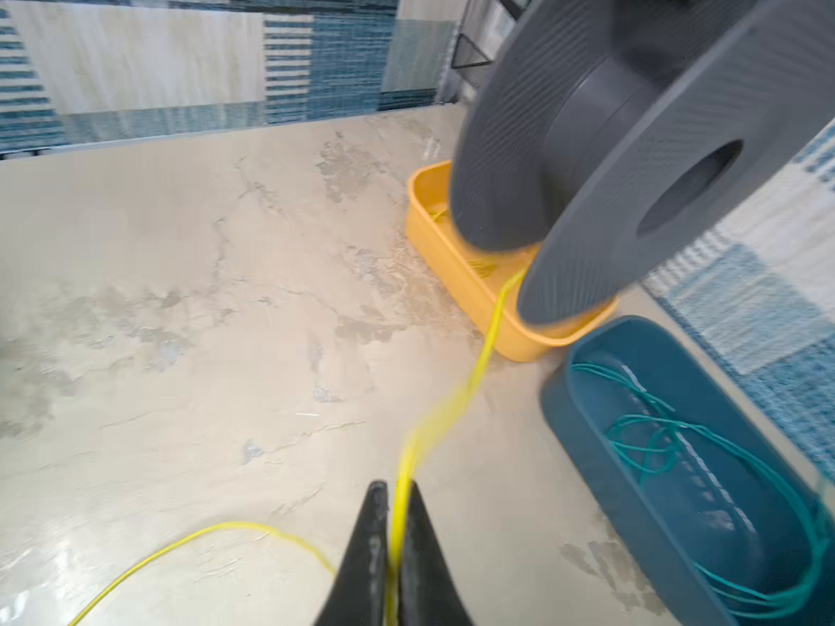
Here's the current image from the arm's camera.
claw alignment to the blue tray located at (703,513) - 11.8 inches to the right; 9.3 inches down
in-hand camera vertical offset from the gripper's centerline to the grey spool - 3.2 inches up
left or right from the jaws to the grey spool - right
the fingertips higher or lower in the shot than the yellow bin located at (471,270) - lower
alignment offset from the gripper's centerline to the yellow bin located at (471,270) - 3.2 inches to the right; 1.9 inches down
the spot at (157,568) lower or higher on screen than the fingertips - lower
